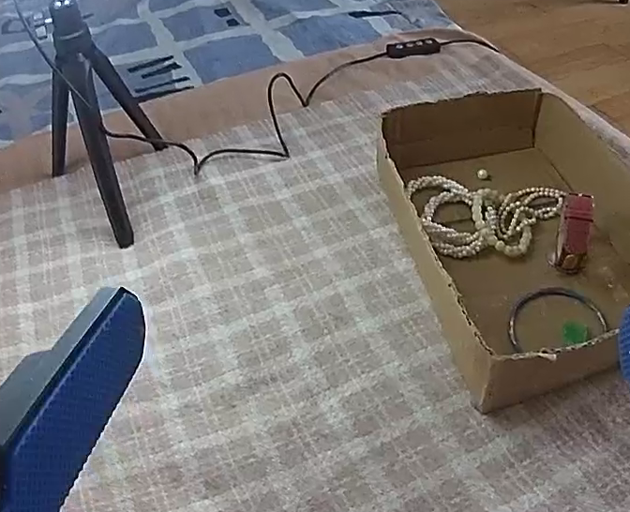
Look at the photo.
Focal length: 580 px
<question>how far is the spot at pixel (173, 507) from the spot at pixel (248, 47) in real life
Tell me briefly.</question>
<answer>Around 61.0 centimeters.</answer>
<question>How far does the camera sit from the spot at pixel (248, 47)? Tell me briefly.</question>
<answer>74.4 centimeters from the camera.</answer>
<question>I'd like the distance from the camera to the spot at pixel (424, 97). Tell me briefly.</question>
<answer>About 59.8 centimeters.</answer>
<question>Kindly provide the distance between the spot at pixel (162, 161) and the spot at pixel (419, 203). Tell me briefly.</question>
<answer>Close to 24.9 centimeters.</answer>
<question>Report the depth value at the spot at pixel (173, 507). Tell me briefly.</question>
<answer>I'd estimate 31.0 centimeters.</answer>
